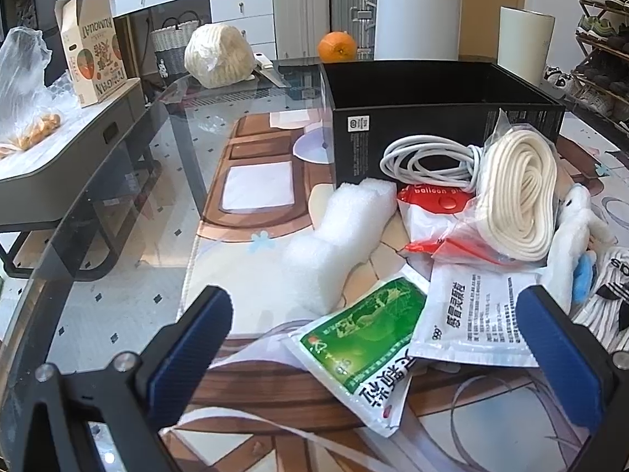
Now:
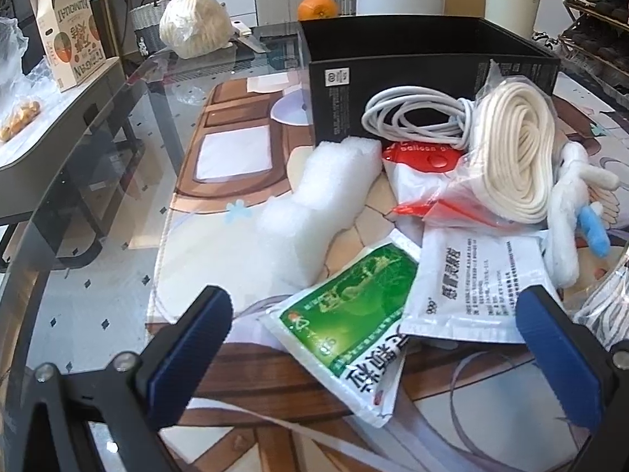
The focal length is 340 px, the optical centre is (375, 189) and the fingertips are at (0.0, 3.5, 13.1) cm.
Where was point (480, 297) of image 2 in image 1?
[481, 326]
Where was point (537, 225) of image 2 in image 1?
[536, 263]
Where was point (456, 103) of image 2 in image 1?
[466, 150]
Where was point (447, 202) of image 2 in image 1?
[454, 241]
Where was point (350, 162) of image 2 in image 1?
[368, 203]
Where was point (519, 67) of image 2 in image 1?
[526, 114]
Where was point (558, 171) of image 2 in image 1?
[560, 213]
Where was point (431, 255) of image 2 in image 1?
[438, 288]
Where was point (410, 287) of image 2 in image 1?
[418, 316]
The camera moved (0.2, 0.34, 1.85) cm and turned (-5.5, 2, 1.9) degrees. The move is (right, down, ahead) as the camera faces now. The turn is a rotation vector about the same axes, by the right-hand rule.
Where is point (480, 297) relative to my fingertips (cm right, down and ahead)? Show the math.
In image 1: (481, 326)
Lens distortion: too large to triangulate
Depth by eye ≈ 13.4 cm
Right of the camera ≈ 4.5 cm
Down from the camera ≈ 4.6 cm
Offset = (right, down, depth) - fingertips = (4.5, 4.6, 13.4) - (0.0, 3.5, 13.1) = (4.5, 1.1, 0.3) cm
Is that point where the fingertips would close? maybe
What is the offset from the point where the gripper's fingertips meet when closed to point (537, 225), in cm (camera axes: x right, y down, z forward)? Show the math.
In image 1: (536, 263)
Lens distortion: too large to triangulate
Depth by eye ≈ 17.4 cm
Right of the camera ≈ 9.0 cm
Down from the camera ≈ 2.0 cm
Offset = (right, down, depth) - fingertips = (9.0, 2.0, 17.4) - (0.0, 3.5, 13.1) = (9.0, -1.5, 4.3) cm
Is that point where the fingertips would close? no
